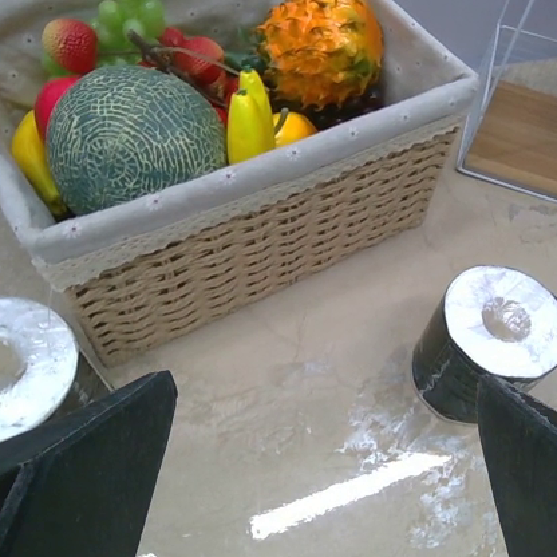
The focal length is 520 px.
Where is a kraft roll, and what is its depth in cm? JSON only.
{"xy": [497, 324], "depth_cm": 39.2}
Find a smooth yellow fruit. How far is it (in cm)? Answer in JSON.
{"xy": [27, 143], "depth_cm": 41.9}
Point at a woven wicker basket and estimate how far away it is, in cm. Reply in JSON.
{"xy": [149, 269], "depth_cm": 36.2}
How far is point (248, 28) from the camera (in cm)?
51.7
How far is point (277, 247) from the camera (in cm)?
43.5
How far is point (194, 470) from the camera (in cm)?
40.3
